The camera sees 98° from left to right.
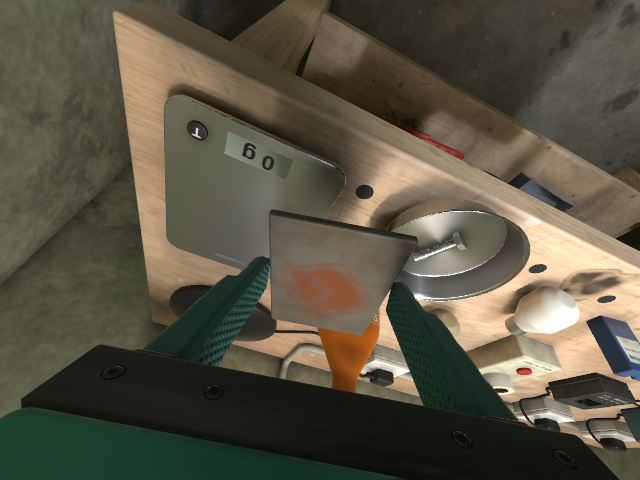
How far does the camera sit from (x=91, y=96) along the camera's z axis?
0.62m

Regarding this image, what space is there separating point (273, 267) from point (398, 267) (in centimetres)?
8.8

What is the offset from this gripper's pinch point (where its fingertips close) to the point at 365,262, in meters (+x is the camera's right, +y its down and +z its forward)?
(0.023, -0.018, -0.024)

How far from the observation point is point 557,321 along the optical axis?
1.074ft

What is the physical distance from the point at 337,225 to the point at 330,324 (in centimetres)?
12.8

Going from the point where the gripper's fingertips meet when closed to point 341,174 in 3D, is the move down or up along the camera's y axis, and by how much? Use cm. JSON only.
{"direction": "up", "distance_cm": 9.3}

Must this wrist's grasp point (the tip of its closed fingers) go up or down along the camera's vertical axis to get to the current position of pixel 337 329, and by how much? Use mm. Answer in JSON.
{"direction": "down", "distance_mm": 52}

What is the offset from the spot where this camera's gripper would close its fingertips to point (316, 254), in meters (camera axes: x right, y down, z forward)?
(-0.009, -0.023, -0.022)

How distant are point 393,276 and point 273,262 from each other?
84 mm

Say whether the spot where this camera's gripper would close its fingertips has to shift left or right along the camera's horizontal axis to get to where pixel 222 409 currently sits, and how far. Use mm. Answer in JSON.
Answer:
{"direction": "left", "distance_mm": 28}

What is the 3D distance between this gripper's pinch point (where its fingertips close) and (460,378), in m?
0.11

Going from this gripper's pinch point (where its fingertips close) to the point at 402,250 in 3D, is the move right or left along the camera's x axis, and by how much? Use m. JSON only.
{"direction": "right", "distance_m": 0.044}

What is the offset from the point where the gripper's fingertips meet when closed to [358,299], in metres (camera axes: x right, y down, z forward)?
(0.024, 0.014, 0.011)

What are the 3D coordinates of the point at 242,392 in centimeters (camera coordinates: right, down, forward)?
(-1.8, 3.6, 6.6)

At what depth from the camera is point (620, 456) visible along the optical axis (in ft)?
3.18

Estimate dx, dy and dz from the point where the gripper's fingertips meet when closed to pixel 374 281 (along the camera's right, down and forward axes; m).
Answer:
(0.032, -0.004, -0.009)

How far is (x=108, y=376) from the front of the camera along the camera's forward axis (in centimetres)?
6.3

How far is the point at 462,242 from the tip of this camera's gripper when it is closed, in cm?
16.2

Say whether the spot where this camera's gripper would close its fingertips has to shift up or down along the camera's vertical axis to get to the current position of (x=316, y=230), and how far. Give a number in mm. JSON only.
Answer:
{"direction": "up", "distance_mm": 39}

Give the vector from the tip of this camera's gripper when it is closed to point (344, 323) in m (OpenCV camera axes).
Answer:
(0.016, 0.043, 0.045)
